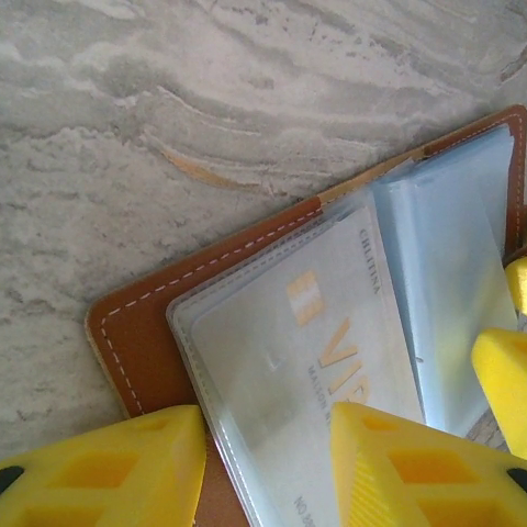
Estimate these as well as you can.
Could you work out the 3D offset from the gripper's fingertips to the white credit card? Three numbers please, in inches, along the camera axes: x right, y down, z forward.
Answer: (0.3, -0.8, 0.2)
